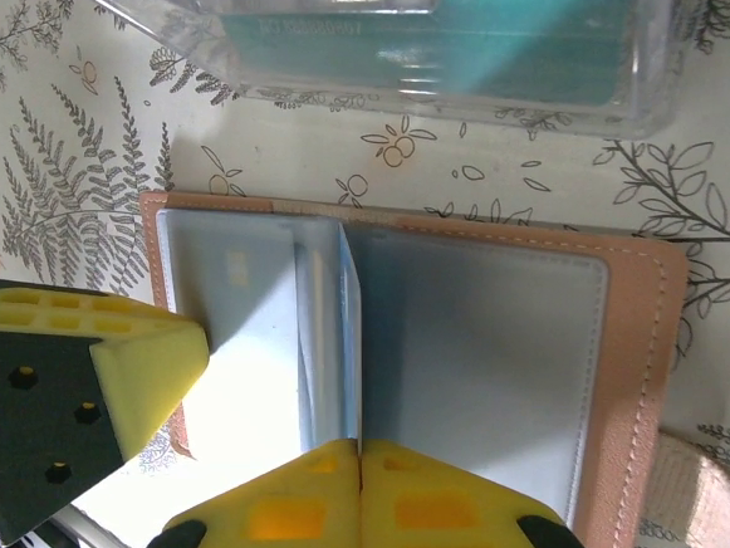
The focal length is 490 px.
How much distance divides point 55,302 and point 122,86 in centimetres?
7.7

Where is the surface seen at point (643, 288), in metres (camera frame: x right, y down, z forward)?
(0.054, 0.003, 0.096)

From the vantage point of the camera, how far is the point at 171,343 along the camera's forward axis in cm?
14.2

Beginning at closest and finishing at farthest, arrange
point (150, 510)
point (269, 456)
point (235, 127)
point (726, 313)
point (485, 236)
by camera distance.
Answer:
point (726, 313) → point (485, 236) → point (235, 127) → point (269, 456) → point (150, 510)

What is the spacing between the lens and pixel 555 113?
0.10 metres

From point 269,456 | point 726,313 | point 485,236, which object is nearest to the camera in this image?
point 726,313

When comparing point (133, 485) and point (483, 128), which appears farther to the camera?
point (133, 485)

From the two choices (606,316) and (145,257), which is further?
(145,257)

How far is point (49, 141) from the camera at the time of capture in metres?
0.20

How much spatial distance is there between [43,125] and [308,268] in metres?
0.15

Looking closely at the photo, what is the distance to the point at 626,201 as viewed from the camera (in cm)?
9.5

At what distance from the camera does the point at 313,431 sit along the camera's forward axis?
5.78 inches

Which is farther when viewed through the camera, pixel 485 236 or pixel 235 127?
pixel 235 127

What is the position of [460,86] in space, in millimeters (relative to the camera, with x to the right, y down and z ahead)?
(20, -39, 102)

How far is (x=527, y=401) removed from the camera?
0.11 meters

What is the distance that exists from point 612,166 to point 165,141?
0.14 m

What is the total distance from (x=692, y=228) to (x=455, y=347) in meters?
0.06

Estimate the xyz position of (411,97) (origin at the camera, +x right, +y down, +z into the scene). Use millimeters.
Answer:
(10, -40, 111)

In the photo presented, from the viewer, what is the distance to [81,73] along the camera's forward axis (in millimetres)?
178

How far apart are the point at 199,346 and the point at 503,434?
95mm

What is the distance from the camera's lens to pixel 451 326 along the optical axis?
0.12 meters

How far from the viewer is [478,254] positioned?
11.3 cm

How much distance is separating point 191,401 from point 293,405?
0.05 meters
